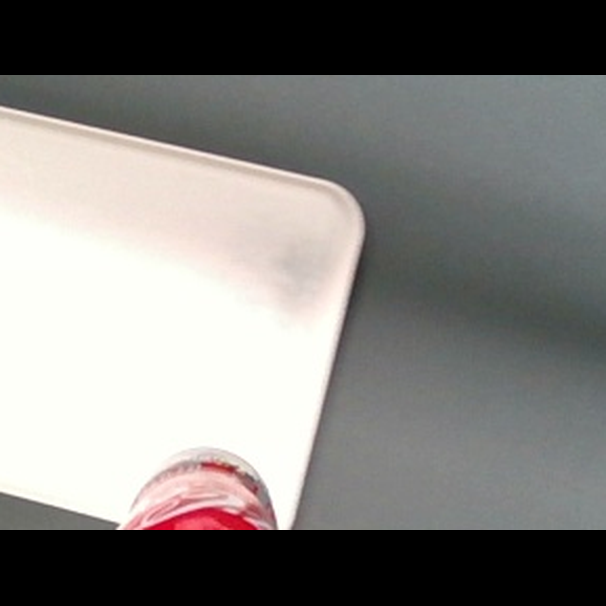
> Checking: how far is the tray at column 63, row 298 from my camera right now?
569 millimeters.
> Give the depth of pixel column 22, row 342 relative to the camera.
565 millimeters.
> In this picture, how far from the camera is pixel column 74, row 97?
585 millimeters.
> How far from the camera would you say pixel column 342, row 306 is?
575 millimeters.
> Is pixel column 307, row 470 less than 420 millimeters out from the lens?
No.
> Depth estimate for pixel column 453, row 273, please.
583 millimeters.
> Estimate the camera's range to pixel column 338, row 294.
576 millimeters.
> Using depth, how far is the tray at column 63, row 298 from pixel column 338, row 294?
195 millimeters.
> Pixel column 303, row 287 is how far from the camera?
576 millimeters.
